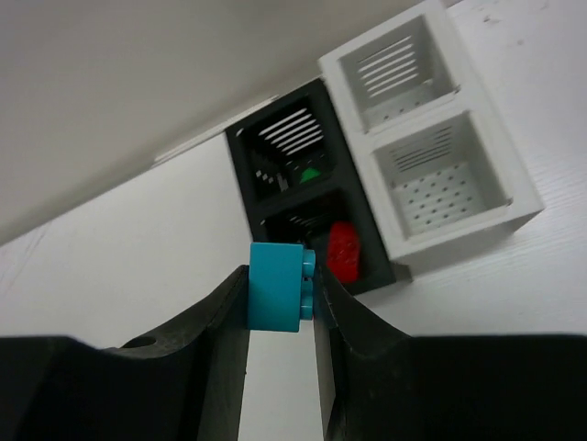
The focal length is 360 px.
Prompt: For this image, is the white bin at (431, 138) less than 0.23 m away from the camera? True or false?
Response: false

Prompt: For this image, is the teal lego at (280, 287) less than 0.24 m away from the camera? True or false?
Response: true

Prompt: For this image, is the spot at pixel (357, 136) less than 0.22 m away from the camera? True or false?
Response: false

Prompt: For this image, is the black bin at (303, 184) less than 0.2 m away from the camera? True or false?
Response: false

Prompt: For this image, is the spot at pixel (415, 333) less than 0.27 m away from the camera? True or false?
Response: false

